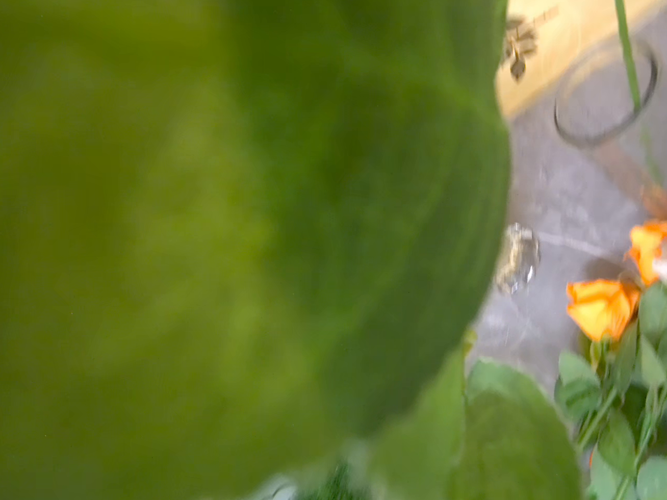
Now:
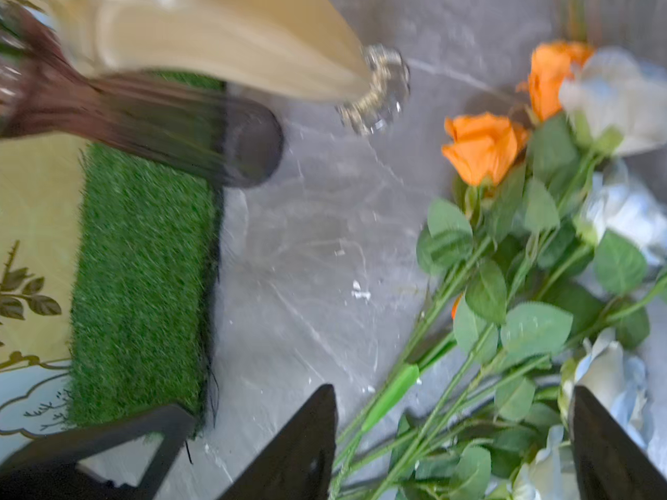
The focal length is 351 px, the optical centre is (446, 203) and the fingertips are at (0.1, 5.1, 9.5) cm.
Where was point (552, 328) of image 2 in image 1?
out of view
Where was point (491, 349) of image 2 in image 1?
out of view
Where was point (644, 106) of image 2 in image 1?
out of view
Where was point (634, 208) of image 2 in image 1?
out of view
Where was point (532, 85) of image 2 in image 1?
[634, 256]
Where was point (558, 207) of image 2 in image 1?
[666, 366]
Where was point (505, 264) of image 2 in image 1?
[635, 416]
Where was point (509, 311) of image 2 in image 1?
[641, 464]
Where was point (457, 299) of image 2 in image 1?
[592, 448]
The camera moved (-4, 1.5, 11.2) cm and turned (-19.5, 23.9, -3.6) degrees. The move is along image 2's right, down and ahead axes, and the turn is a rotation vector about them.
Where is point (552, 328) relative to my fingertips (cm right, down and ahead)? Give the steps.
Same point in image 1: out of view, so can't triangulate
Depth by eye ≈ 25.3 cm
Right of the camera ≈ 7.6 cm
Down from the camera ≈ 8.4 cm
Offset = (right, down, depth) - fingertips = (7.6, 8.4, 25.3) - (0.1, 5.1, 9.5) = (7.5, 3.3, 15.8) cm
Between the fingers? no
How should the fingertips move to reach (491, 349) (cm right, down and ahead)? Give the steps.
Same point in image 1: out of view, so can't triangulate
Depth by eye ≈ 28.3 cm
Right of the camera ≈ 3.7 cm
Down from the camera ≈ 11.0 cm
Offset = (right, down, depth) - fingertips = (3.7, 11.0, 28.3) - (0.1, 5.1, 9.5) = (3.6, 5.9, 18.8) cm
Between the fingers? no
